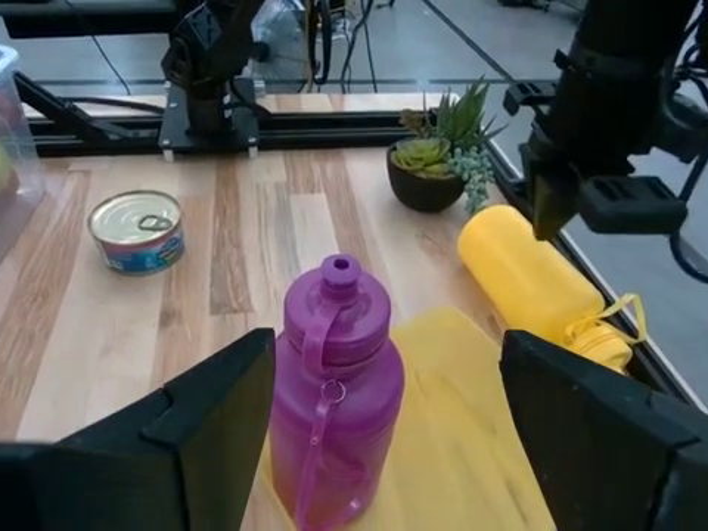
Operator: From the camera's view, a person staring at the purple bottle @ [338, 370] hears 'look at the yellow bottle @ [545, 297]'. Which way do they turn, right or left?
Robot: right
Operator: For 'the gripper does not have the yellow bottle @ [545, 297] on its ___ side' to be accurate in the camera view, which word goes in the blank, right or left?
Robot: left
